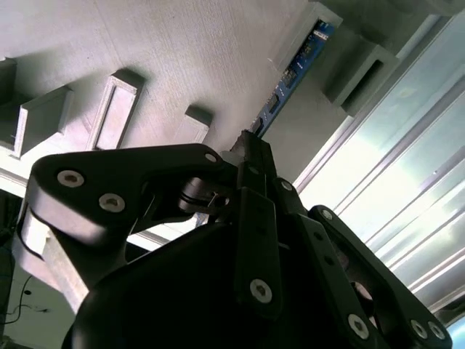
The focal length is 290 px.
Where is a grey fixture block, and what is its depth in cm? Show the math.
Position in the image: (121, 94)
Endpoints: (99, 107), (129, 117)
Size in pixels = sqrt((129 - 99)**2 + (117 - 107)**2) = 32 px
Actual size ~ 1.8 cm
Depth = focal length * actual size / size in pixels = 290 * 1.8 / 32 = 16.3 cm
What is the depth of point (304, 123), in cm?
18.5
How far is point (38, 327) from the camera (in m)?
1.640
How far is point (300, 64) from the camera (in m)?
0.144
